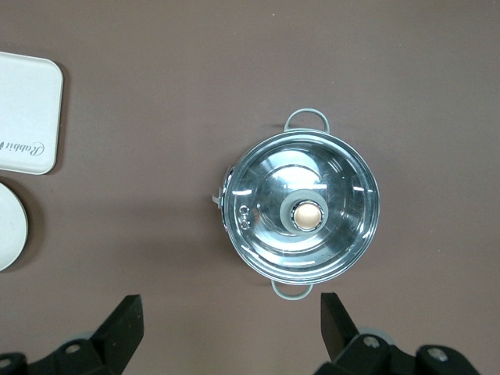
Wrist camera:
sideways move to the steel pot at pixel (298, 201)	right 3 inches
